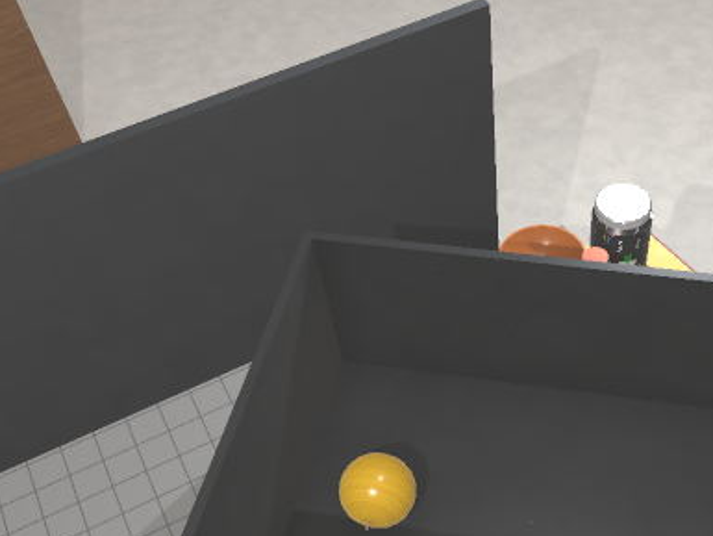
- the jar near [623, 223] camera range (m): 1.13
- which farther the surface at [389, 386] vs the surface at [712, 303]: surface at [389, 386]
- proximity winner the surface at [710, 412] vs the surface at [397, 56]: surface at [710, 412]
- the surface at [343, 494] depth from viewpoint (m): 1.02
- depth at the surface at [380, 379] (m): 1.19
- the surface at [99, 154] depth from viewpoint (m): 1.21
